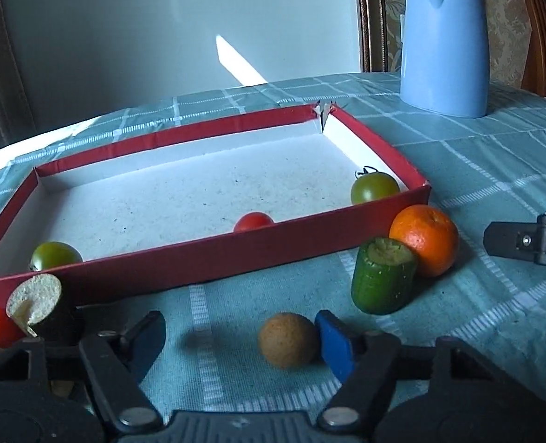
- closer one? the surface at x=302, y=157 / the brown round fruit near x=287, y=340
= brown round fruit near x=287, y=340
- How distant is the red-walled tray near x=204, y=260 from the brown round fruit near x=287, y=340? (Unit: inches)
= 2.7
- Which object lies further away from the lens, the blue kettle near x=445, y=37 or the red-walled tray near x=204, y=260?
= blue kettle
